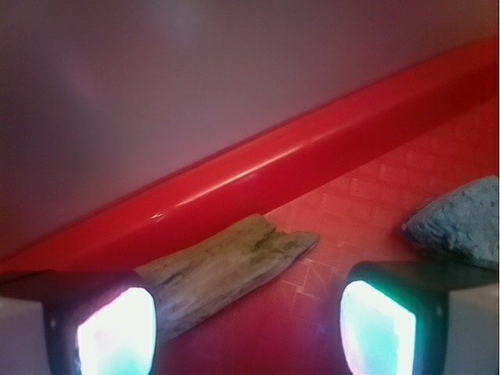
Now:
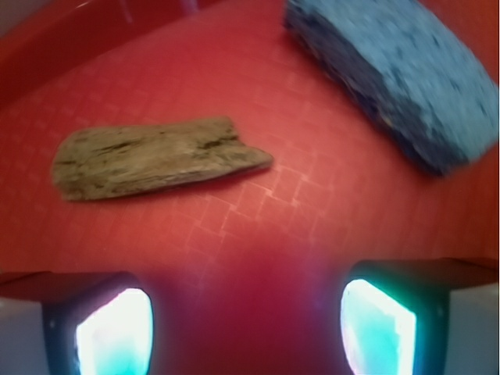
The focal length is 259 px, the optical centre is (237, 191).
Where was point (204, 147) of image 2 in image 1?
moved
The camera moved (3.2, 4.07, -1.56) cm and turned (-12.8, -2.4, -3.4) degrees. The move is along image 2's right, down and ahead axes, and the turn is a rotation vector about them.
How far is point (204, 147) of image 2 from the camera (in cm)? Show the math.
In image 1: it moved, so can't triangulate
Depth by eye: about 7.7 cm
